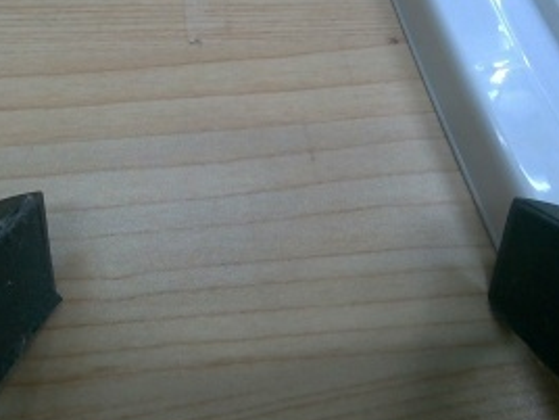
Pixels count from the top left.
The camera is separated from the white lid at [518, 80] by 12.6 centimetres.
The straight-line distance between the white lid at [518, 80] and pixel [242, 172] is 7.7 centimetres.
Pixel [487, 115] appears at a camera distance of 12.0 centimetres.
A straight line from pixel [363, 341] to pixel [295, 19] would be 9.1 centimetres long.
The segment joining pixel [134, 230] and pixel [7, 337] has a length of 3.9 centimetres.
Pixel [7, 337] has a depth from the camera of 6.8 centimetres.
Pixel [445, 245] lies at a distance from pixel [487, 115] of about 3.6 centimetres.
Seen from the camera, pixel [363, 341] lies at a depth of 9.9 centimetres.
